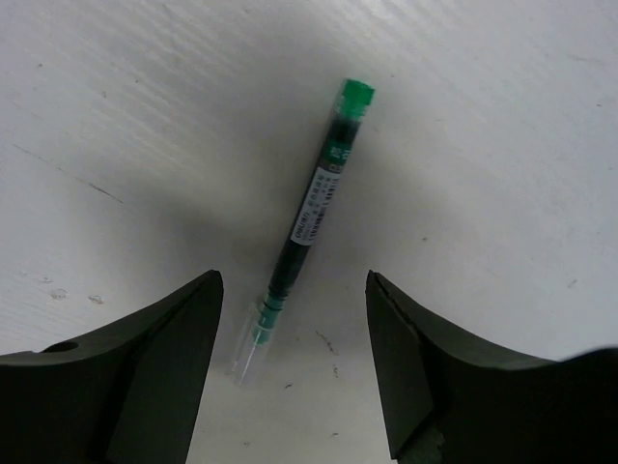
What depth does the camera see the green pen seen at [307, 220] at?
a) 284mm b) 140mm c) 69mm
b)
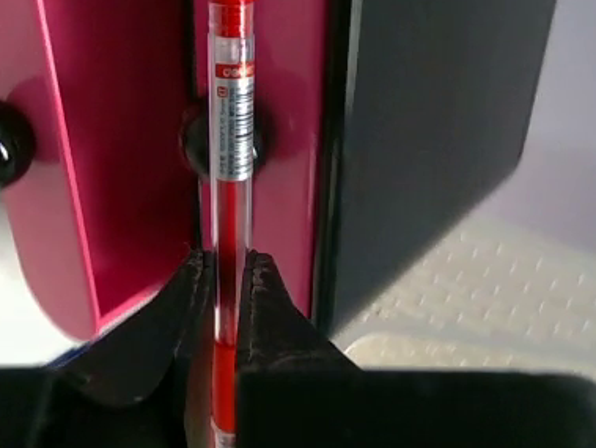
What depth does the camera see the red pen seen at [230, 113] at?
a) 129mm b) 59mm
a)
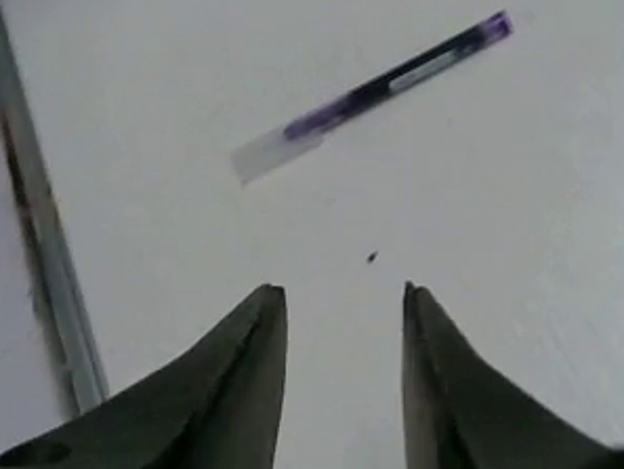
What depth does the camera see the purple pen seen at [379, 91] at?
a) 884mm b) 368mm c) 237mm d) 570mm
b)
